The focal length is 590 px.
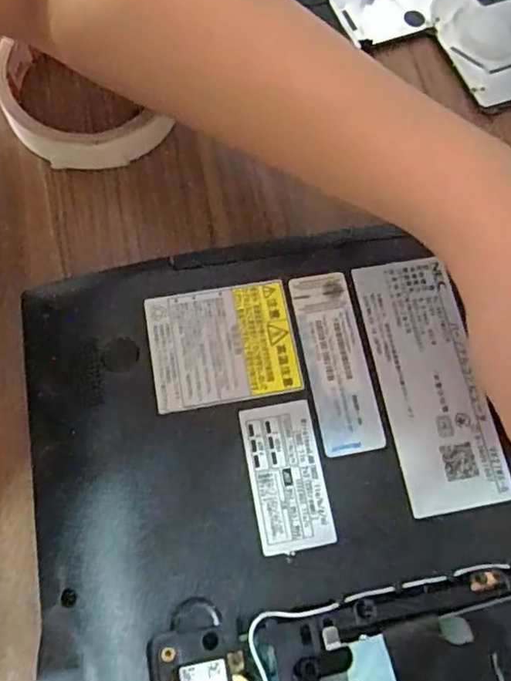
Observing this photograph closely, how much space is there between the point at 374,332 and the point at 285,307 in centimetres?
3.6

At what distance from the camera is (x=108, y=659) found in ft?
0.663

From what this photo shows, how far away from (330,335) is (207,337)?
0.048m

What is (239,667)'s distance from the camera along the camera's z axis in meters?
0.210

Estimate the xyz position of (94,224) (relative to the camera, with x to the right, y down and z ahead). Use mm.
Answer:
(-75, -55, 271)

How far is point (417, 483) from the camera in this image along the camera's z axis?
8.63 inches

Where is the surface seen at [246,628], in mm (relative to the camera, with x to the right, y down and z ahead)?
(-3, 95, 206)

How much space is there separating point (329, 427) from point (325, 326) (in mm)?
39

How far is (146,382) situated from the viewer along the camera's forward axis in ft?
0.728

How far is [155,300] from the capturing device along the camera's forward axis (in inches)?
9.01

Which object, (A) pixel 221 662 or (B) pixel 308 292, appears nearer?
(A) pixel 221 662

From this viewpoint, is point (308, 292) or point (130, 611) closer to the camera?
point (130, 611)

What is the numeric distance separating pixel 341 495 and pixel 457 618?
2.16 inches

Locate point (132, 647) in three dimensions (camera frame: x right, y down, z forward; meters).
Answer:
(-0.041, 0.100, 0.203)

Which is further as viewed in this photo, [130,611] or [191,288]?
[191,288]

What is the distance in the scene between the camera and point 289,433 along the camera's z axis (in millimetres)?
220

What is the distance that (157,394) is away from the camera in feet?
0.723

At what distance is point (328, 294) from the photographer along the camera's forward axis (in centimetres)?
23.4

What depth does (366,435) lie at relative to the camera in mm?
222

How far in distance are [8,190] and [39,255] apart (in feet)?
0.127

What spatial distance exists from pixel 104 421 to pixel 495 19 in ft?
0.971
